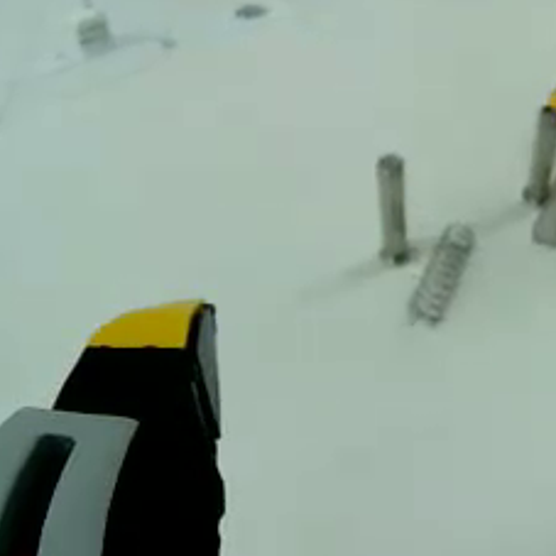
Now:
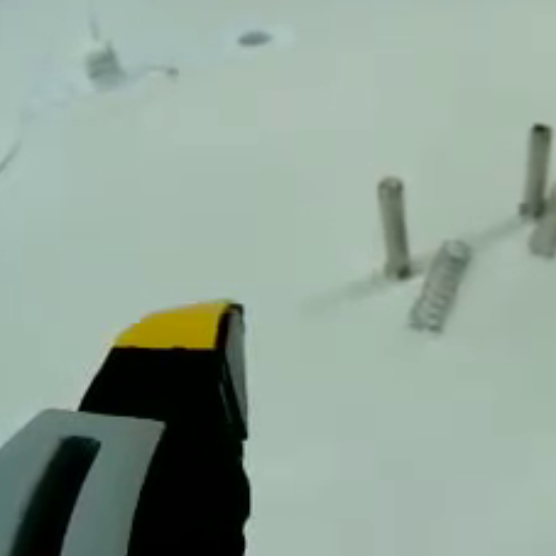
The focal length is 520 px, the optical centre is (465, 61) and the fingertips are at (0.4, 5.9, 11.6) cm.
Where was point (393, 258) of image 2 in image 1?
[390, 242]
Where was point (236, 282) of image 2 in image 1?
[225, 270]
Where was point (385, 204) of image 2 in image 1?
[384, 184]
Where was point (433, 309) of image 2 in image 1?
[434, 299]
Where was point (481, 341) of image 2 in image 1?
[483, 332]
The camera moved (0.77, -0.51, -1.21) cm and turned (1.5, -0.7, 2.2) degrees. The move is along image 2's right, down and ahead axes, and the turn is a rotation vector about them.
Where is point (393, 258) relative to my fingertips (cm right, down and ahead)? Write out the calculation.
Same point in image 1: (390, 242)
Lens distortion: too large to triangulate
Depth ≈ 24.2 cm
Right of the camera ≈ -3.6 cm
Down from the camera ≈ 9.7 cm
From the fingertips = (right, down, depth) - fingertips = (-3.6, 9.7, 24.2) - (0.4, 5.9, 11.6) = (-4.0, 3.8, 12.6) cm
Between the fingers? no
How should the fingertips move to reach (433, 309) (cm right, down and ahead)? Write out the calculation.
Same point in image 1: (434, 299)
Lens distortion: significant, but it mostly cancels in the depth
Corrected for the turn = (434, 299) rotated by (-1.5, 0.7, -2.2) degrees = (450, 316)
Disparity in x = 450 - 433 = 17 px
Pixels from centre = 450 - 465 = -15 px
Depth = (focal length × move right - pixels from centre × move ahead) / disparity = (520 × 0.77 - (-15) × (-1.21)) / 17 = (400.4 - 18.15) / 17 = 382.25 / 17 = 22.5 cm
Right of the camera ≈ -1.5 cm
Down from the camera ≈ 11.7 cm
From the fingertips = (right, down, depth) - fingertips = (-1.5, 11.7, 22.5) - (0.4, 5.9, 11.6) = (-1.9, 5.8, 10.9) cm
Between the fingers? no
